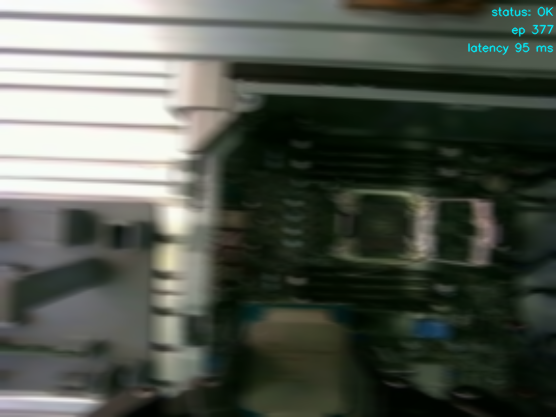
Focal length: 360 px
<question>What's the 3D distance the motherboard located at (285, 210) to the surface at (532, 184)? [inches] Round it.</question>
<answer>10</answer>
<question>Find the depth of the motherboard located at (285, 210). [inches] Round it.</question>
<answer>15</answer>
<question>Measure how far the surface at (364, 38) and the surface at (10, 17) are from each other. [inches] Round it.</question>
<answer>16</answer>
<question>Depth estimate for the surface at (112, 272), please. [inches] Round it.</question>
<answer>15</answer>
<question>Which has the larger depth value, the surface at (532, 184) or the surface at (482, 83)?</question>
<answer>surface at (532, 184)</answer>
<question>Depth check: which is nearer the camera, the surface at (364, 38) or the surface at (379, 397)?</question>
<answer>surface at (379, 397)</answer>
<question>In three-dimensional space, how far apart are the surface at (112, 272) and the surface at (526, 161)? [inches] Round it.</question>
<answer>18</answer>
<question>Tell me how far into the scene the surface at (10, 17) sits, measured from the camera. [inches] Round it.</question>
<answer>16</answer>
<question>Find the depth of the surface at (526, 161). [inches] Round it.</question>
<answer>15</answer>
